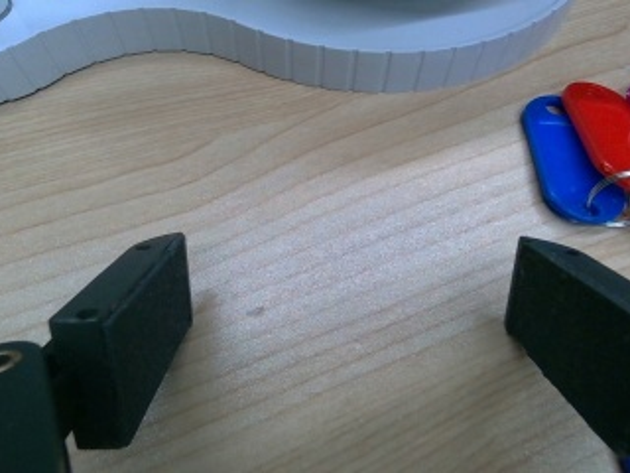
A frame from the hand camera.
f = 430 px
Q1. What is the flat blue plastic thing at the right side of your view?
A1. It looks like a plastic key tag.

Q2. Say the depth of the point at (577, 196). Answer in centimetres. Return JSON.
A2. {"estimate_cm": 11.7}

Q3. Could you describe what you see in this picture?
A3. My two dark gripper fingers are open over a light wood-grain surface, with a blue and a red key tag on the right and a pale grey object with a curved, ridged edge at the top.

Q4. Give me the range from the camera to the red tag at (613, 135). Answer in centimetres. Return JSON.
A4. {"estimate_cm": 12.1}

Q5. In this picture, how far from the camera is the blue tag at (566, 156)? Answer in centimetres. Return JSON.
A5. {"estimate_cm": 12.3}

Q6. What is the distance between the camera and the point at (245, 211)? Answer in centimetres. Return JSON.
A6. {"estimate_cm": 11.7}

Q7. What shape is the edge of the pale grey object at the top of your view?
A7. Its edge is wavy, curving in and out.

